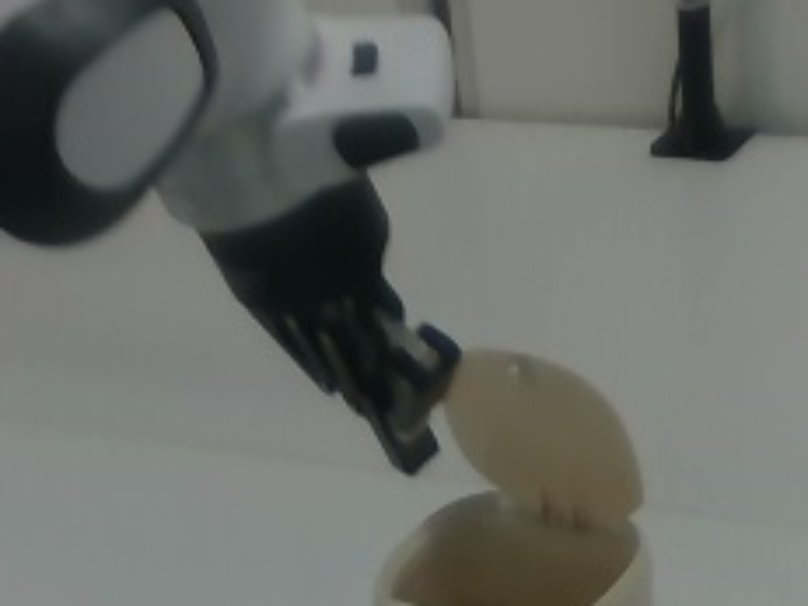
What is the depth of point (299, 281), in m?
0.868
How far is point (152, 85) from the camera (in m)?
0.738
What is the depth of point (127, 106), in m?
0.733
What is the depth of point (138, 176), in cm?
74.4
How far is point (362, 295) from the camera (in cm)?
88.2
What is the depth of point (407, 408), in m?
0.918
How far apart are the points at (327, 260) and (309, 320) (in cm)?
6.7
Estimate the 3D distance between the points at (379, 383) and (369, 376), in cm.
0.6
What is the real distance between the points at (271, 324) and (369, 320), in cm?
9.1
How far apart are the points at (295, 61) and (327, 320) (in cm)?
13.2
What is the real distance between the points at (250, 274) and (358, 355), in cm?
7.0
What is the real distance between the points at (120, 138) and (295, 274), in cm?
14.4
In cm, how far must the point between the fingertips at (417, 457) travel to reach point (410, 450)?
2.3
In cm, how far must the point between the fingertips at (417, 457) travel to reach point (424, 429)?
2.8
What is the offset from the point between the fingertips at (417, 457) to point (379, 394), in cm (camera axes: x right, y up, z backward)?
-1.8, 2.5, 5.5
